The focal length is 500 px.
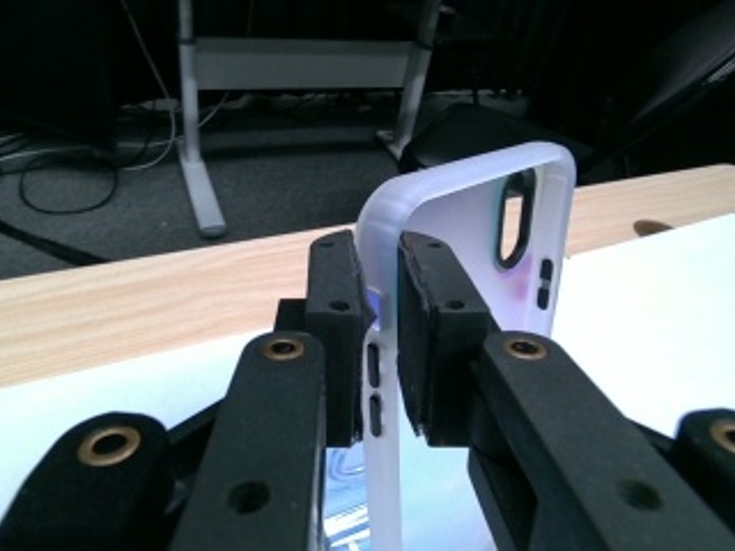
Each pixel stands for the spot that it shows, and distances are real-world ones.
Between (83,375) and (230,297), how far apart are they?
9.5 cm

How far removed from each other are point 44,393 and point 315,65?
1539 millimetres

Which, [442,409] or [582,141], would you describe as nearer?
[442,409]

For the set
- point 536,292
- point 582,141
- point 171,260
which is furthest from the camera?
point 582,141

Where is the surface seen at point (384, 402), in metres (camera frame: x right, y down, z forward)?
(0.004, 0.029, 0.114)

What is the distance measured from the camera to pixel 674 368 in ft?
0.937

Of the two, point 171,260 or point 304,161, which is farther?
point 304,161

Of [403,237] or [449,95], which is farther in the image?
[449,95]

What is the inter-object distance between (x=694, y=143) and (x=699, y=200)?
2.785 ft

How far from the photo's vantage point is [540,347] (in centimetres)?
7.6

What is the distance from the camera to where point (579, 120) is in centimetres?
125.7

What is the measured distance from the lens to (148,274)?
0.297 meters

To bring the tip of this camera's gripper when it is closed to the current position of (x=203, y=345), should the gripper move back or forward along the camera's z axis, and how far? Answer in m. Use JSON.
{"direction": "forward", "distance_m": 0.127}

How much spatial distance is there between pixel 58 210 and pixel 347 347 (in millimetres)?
1510

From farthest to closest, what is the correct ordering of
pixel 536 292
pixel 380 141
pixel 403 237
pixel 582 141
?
pixel 380 141 → pixel 582 141 → pixel 536 292 → pixel 403 237

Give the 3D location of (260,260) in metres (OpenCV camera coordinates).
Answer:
(-0.070, -0.010, 0.324)

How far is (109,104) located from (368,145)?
930mm

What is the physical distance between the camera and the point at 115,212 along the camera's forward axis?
1358mm

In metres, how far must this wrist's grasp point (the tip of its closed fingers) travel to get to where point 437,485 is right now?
0.116

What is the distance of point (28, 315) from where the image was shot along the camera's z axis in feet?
0.850

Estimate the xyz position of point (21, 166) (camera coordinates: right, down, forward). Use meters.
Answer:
(-1.044, -0.330, 1.447)

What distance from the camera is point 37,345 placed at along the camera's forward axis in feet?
0.805

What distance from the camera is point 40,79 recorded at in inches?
51.16

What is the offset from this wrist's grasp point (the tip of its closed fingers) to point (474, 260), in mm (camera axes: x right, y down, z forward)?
(34, -13, 69)

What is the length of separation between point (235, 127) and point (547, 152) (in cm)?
184.9

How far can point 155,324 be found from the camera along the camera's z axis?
0.268m

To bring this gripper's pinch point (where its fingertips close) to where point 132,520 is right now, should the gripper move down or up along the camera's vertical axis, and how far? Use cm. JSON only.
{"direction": "down", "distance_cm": 1.8}
